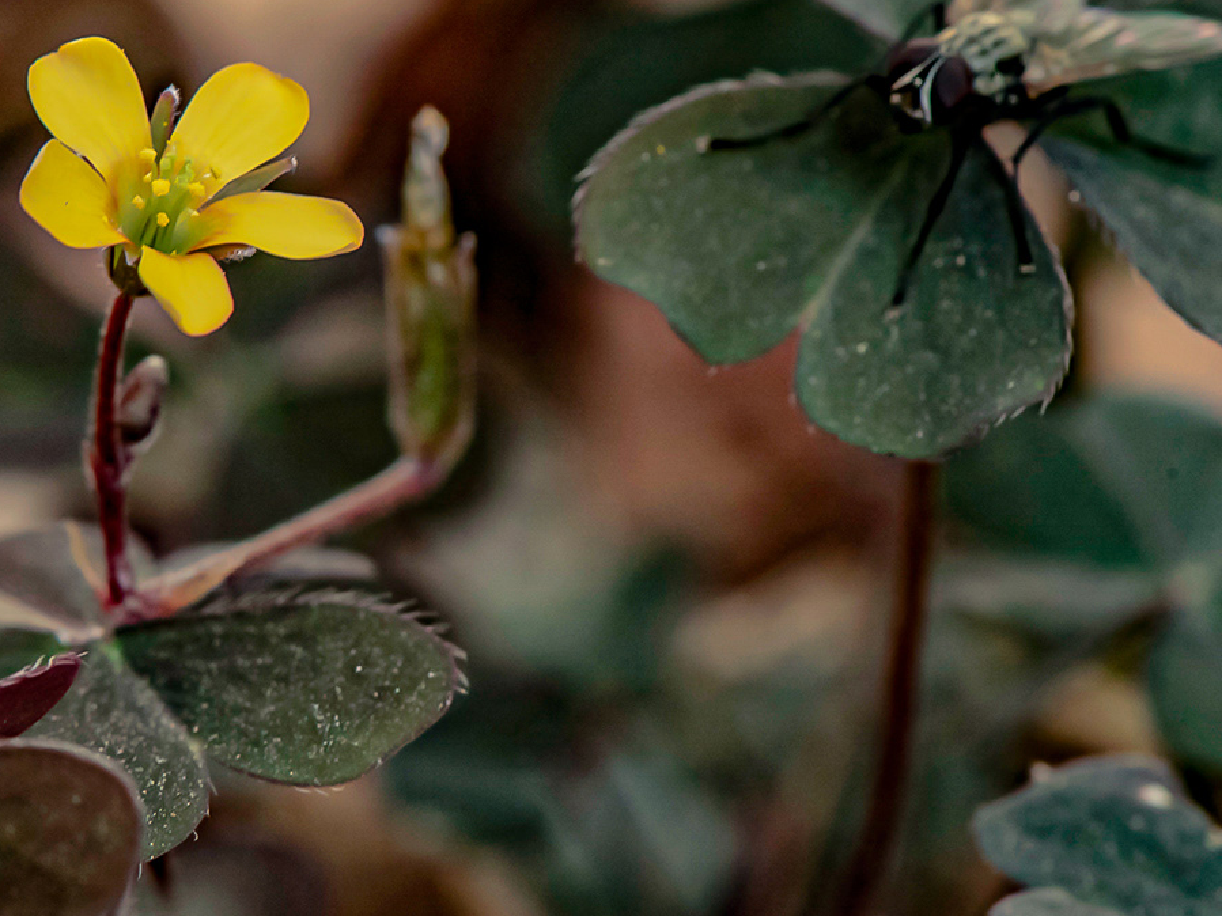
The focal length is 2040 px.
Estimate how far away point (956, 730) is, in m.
0.066
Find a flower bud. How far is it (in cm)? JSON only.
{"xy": [431, 309], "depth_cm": 4.8}
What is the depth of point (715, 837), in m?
0.066
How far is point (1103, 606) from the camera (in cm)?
6.6
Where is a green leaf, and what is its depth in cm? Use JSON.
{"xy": [829, 261], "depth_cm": 4.7}
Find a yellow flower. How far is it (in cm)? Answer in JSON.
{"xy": [171, 175], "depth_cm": 4.4}
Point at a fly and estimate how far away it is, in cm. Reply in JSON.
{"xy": [1018, 67], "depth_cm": 4.7}
